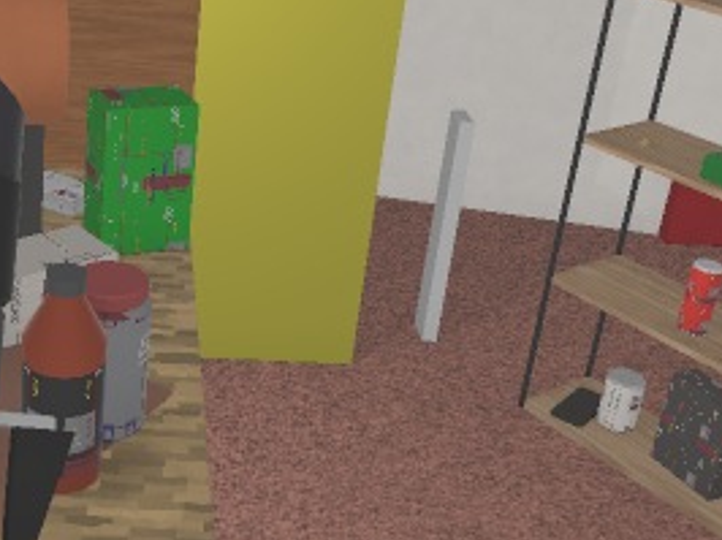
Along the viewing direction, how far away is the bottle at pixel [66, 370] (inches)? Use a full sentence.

The estimated depth of the bottle at pixel [66, 370] from the camera is 32.4 inches.

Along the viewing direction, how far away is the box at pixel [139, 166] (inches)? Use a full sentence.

The estimated depth of the box at pixel [139, 166] from the camera is 46.9 inches.

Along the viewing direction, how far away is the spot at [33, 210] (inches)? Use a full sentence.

The estimated depth of the spot at [33, 210] from the camera is 47.2 inches.

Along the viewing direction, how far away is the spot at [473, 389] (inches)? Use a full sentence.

The estimated depth of the spot at [473, 389] from the camera is 102.1 inches.

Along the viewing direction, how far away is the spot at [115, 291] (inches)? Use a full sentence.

The estimated depth of the spot at [115, 291] from the camera is 34.7 inches.

